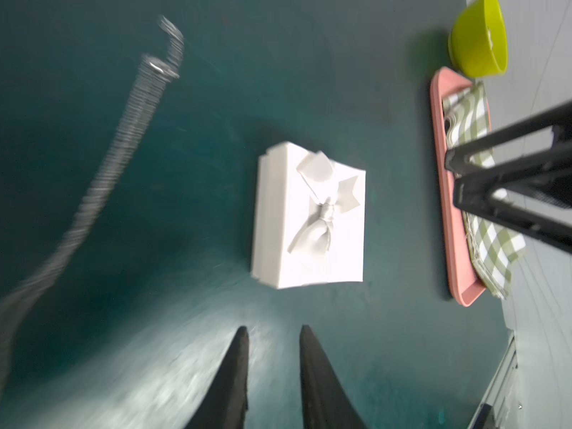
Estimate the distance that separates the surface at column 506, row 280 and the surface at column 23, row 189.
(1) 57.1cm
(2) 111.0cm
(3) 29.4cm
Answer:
1
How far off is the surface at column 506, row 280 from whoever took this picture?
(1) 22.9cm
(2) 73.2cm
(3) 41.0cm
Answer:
3
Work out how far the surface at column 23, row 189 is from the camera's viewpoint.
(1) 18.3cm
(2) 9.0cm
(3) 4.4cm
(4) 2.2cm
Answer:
2
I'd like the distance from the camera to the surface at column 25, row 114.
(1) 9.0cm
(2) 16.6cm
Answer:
1
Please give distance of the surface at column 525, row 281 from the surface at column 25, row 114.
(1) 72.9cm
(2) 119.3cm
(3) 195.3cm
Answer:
1
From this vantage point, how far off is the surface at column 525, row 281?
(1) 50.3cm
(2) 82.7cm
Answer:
1
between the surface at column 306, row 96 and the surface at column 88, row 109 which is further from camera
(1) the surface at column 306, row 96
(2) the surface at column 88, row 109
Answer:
1
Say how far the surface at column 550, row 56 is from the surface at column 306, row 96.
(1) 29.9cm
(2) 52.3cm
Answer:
2
